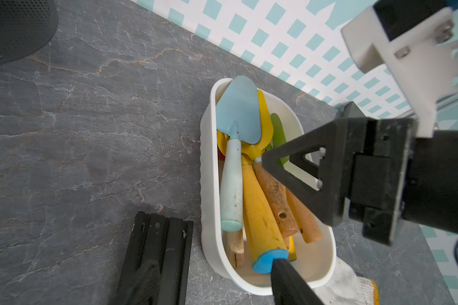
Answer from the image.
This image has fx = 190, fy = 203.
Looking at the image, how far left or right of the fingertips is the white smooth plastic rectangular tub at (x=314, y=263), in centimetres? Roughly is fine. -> 12 cm to the right
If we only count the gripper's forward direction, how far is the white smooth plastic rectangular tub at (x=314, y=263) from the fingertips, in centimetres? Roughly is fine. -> ~9 cm
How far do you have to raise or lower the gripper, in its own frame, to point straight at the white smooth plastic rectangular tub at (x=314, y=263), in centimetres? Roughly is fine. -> 11 cm down
